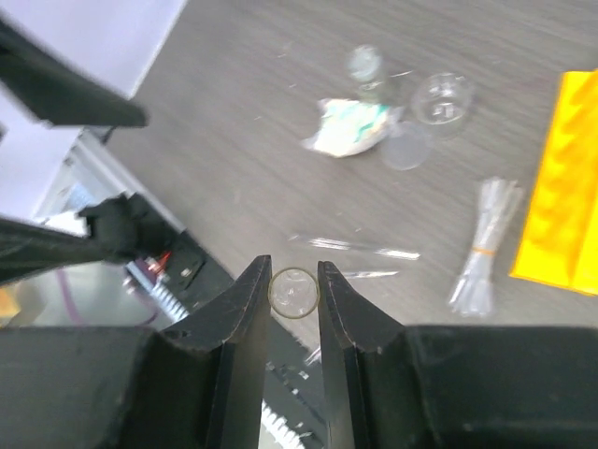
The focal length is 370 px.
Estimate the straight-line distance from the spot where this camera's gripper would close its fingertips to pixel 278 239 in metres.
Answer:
0.387

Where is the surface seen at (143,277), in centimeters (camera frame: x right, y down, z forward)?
(-27.4, 9.3, 63.5)

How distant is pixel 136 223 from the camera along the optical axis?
54.0cm

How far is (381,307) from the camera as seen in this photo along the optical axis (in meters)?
0.467

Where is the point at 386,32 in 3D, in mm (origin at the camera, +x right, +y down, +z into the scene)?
(118, -262, 497)

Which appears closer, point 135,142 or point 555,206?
point 555,206

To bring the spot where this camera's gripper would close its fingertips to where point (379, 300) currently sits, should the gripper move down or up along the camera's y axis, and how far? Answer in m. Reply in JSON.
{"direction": "down", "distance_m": 0.080}

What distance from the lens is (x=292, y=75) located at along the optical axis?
0.550 m

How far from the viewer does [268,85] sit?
0.567 metres

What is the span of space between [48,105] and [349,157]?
36.0 centimetres

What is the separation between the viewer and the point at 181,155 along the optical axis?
2.053ft

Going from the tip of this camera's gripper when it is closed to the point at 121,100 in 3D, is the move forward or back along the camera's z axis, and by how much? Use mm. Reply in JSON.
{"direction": "forward", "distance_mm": 73}

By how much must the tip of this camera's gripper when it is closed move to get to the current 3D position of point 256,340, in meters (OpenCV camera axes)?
(-0.009, 0.015, -0.047)

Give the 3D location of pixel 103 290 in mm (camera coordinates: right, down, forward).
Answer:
(-367, 123, 676)

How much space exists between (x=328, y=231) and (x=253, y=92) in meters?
0.256

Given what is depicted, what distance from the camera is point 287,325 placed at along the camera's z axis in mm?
519

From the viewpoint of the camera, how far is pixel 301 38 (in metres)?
0.550

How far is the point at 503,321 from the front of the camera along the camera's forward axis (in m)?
0.412

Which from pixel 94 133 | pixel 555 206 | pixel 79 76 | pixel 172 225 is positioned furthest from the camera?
pixel 94 133

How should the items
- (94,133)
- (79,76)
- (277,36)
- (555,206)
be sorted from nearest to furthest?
(79,76), (555,206), (277,36), (94,133)

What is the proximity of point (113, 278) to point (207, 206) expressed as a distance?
0.800 ft

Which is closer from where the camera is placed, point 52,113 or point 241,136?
point 52,113

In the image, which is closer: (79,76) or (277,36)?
(79,76)

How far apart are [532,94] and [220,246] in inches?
18.27

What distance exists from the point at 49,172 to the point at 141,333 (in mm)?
862

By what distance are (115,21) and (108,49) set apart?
5.1 centimetres

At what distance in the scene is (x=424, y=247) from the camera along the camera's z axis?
0.453 metres
